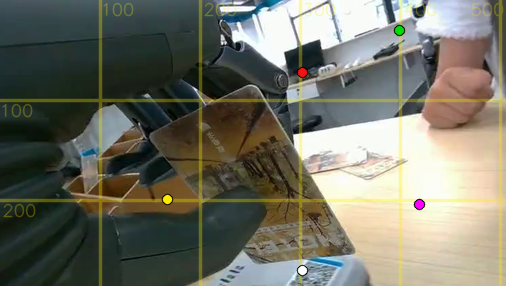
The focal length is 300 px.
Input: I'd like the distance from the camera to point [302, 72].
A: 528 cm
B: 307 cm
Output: B
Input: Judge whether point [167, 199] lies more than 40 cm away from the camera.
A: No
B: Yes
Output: A
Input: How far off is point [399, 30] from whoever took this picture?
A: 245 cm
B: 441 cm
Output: A
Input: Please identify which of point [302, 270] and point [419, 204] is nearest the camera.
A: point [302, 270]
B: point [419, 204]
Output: A
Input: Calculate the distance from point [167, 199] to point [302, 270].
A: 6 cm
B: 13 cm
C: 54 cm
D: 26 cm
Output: B
